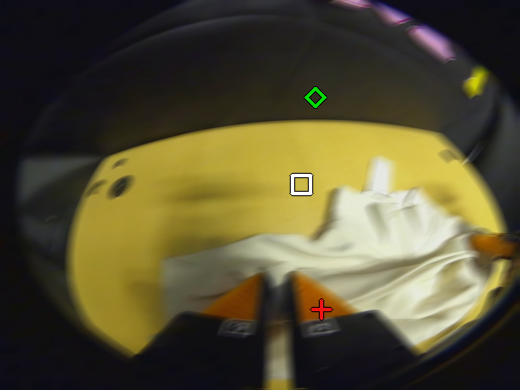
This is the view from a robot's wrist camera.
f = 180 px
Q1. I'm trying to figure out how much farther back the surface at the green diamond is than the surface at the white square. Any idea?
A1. Relative to the camera, the surface at the green diamond is deeper than the surface at the white square by 0.040 m.

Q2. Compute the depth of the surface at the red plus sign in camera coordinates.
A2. The surface at the red plus sign has a depth from the camera of 0.069 m.

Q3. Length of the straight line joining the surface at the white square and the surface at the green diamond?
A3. The distance of the surface at the white square from the surface at the green diamond is about 0.204 m.

